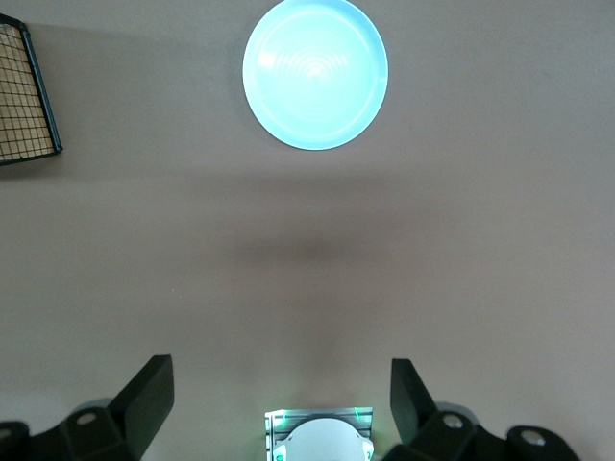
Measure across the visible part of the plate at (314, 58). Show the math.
Real size ≈ 18.3 cm
Edge pixels: (243, 74), (387, 74)
Apparent size = 387 − 243 = 144 px
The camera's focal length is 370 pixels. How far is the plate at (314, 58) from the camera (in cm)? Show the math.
Distance = focal length × real size / apparent size = 370 × 18.3 / 144 = 47.0 cm
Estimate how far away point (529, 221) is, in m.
0.566
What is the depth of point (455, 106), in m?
0.505
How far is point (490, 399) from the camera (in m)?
0.678
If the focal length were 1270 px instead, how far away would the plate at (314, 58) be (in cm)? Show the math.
Distance = focal length × real size / apparent size = 1270 × 18.3 / 144 = 161.4 cm
